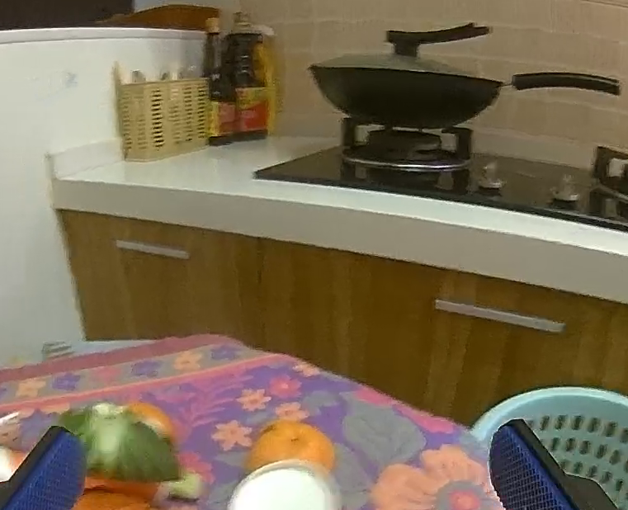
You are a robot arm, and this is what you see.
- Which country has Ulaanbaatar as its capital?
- Ulaanbaatar is the capital of Mongolia.
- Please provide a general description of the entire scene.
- The photo shows a kitchen with a pale countertop, wooden cabinets and a black gas stove holding a covered wok. Dark bottles and a yellowish slatted holder stand in the corner of the counter. In the foreground, orange and green items and a white round object rest on a colourful floral cloth, with a light blue perforated basket to the right.
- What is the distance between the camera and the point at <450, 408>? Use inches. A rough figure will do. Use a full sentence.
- The distance from the camera to the point at <450, 408> comes out to 23 inches.
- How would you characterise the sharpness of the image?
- Somewhat soft, with blur in the foreground.
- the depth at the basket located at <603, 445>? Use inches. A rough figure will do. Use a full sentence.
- The camera is separated from the basket located at <603, 445> by 19 inches.
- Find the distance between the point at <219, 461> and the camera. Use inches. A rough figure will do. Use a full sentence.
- Relative to the camera, the point at <219, 461> sits at a depth of 13 inches.
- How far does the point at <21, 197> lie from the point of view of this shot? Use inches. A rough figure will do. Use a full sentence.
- The distance between the lens and the point at <21, 197> is 28 inches.
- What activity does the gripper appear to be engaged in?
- Possibly handling food items on a table.
